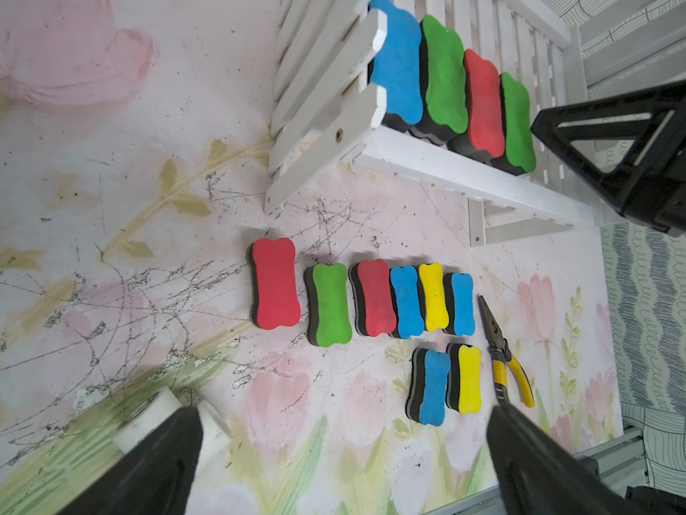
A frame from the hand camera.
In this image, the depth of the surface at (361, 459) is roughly 30.0 cm.
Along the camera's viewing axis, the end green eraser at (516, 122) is 22.8 cm out.
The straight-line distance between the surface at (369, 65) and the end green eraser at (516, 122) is 13.2 cm.
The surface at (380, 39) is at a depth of 14.4 cm.
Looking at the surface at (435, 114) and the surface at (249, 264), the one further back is the surface at (249, 264).
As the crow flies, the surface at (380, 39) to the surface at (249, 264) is 18.9 cm.
